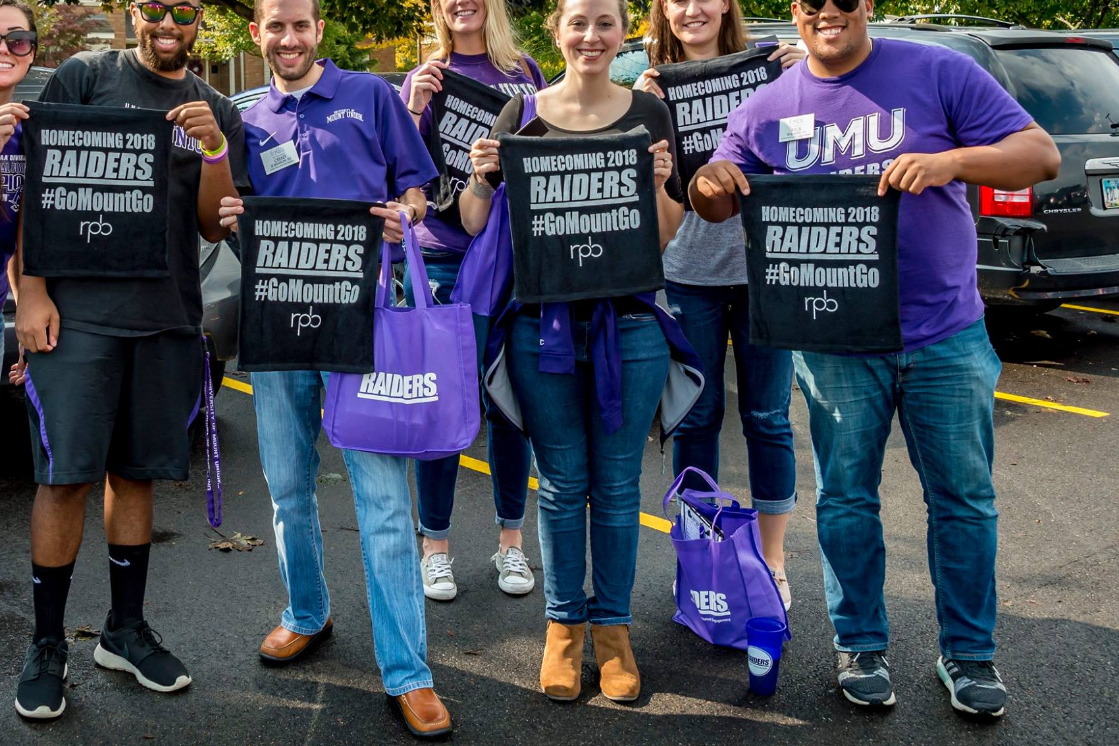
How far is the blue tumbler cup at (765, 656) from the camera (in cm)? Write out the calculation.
Edge pixels: (766, 617), (769, 696)
Real span ≈ 23.2 cm
Span in pixels = √((769 − 766)² + (696 − 617)²) = 79 px
Focal length ≈ 1200 px
Depth = focal length × real span ÷ span in pixels = 1200 × 23.2 ÷ 79 = 352.4 cm
